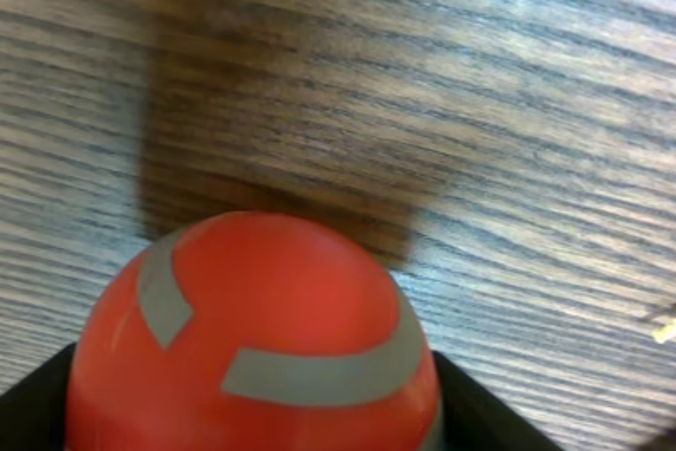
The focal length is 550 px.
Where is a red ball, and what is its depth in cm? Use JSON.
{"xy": [252, 362], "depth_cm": 6.5}
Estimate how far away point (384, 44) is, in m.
0.086
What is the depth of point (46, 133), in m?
0.101
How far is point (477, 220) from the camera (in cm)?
10.0
